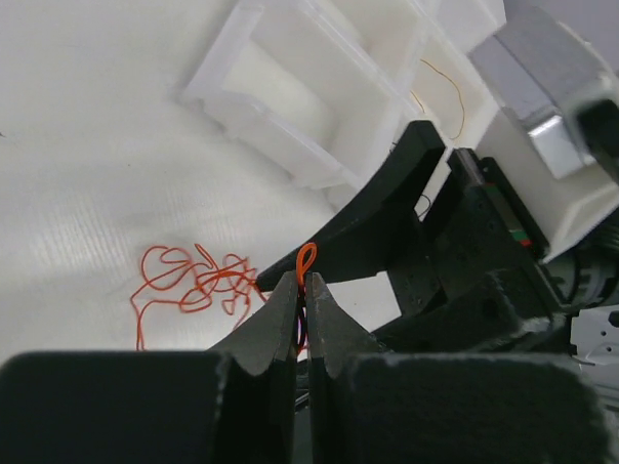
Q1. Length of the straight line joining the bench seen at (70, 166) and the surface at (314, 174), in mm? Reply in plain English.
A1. Best guess: 210 millimetres.

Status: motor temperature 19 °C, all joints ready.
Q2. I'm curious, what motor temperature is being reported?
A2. The reported motor temperature is 19 °C.

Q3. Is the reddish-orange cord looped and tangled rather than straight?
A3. Yes, it's tangled.

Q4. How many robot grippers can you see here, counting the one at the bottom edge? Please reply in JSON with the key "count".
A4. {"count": 2}

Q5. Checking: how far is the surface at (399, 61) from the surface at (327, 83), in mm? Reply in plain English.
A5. Roughly 85 millimetres.

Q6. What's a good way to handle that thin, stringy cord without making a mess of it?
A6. Lift it gently by one end and ease the loops apart rather than pulling hard, so that no knots tighten.

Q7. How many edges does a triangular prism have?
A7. A triangular prism has nine edges.

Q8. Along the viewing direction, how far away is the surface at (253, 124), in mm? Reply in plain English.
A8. It's roughly 351 millimetres from the lens.

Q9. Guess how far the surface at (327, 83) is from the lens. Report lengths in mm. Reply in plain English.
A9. 430 millimetres from the camera.

